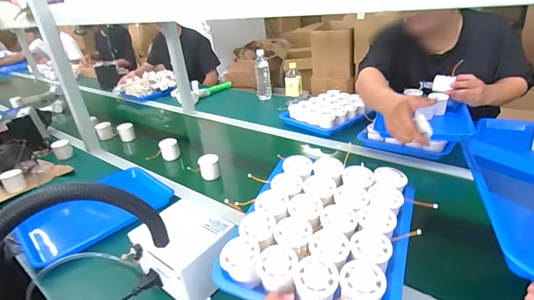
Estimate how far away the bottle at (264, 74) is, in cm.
154.0
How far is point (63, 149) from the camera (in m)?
1.162
